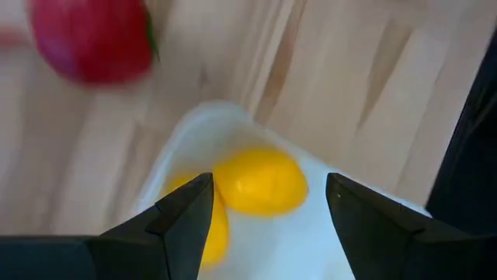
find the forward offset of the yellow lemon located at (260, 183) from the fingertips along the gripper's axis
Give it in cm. Around 5.4cm.
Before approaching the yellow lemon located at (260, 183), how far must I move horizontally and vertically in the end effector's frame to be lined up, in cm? Left 0.3cm, down 2.9cm.
